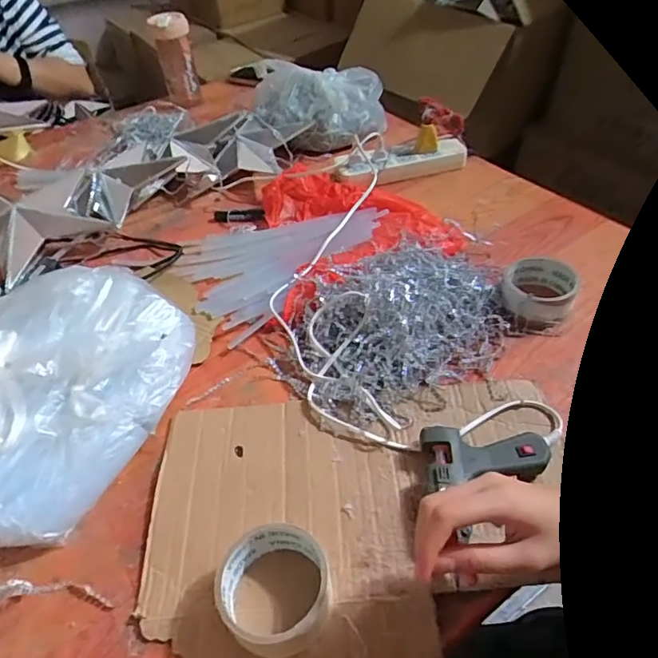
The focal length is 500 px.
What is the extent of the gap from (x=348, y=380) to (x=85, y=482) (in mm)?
264

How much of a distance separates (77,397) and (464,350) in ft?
1.332

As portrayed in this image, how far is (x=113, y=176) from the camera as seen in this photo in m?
0.825

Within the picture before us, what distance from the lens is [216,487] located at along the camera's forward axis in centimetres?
46.8

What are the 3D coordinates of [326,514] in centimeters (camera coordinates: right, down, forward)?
(-0.2, 16.6, 44.8)

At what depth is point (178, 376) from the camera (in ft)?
1.717

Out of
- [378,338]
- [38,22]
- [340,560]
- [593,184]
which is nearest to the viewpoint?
[340,560]

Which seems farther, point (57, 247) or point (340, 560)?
point (57, 247)

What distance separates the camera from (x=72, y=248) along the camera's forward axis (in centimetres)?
77.0

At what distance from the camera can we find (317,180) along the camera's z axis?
2.718ft

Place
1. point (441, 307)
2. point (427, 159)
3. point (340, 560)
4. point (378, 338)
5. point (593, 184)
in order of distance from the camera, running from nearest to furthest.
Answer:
point (340, 560)
point (378, 338)
point (441, 307)
point (427, 159)
point (593, 184)

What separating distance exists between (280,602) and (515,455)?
235 mm

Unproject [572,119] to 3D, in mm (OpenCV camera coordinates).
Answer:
(736, -633, 1512)

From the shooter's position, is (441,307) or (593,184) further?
(593,184)

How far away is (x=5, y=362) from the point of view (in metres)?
0.485

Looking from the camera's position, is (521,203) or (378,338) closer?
(378,338)

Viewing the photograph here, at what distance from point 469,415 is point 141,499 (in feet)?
1.085

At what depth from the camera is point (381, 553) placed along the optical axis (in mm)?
420

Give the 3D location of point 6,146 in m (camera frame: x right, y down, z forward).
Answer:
(-0.650, -0.368, 1.012)

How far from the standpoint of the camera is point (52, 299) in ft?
1.783

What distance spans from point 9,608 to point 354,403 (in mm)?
343

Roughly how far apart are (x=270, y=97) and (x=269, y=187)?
34.3cm

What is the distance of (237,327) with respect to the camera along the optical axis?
0.629 metres
